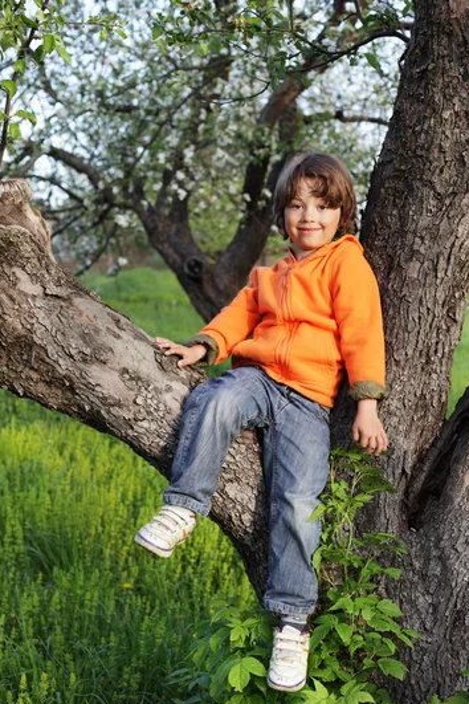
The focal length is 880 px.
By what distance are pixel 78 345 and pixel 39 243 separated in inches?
12.2

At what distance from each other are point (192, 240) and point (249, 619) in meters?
5.52

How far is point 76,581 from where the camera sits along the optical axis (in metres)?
3.67

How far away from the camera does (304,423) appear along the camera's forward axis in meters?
2.46

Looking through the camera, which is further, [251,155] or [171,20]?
[251,155]

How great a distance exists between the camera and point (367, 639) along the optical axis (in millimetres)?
2340

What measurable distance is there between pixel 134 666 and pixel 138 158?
14.7 feet

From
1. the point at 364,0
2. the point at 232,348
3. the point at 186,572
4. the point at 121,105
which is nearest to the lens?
the point at 232,348

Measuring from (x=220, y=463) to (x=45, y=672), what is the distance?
3.91 feet

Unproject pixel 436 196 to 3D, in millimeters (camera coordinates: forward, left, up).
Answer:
(2408, -550, 422)

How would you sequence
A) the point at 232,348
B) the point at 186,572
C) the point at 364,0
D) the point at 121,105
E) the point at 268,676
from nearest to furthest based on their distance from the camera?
the point at 268,676
the point at 232,348
the point at 186,572
the point at 364,0
the point at 121,105

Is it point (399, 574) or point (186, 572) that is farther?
point (186, 572)

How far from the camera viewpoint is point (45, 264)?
2.39 m

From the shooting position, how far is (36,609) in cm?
343

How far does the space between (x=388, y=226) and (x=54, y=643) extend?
6.20 ft

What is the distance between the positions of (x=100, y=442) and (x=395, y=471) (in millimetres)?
3613

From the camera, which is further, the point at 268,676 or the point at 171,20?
the point at 171,20

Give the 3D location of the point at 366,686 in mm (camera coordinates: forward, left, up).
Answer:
(2398, -358, -907)

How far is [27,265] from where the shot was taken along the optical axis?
2348 mm

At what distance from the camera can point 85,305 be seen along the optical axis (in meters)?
2.42

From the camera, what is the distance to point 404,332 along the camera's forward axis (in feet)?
8.13

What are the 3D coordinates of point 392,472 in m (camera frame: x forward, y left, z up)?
(2.50, -0.45, -0.34)

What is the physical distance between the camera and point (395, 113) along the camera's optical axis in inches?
98.6
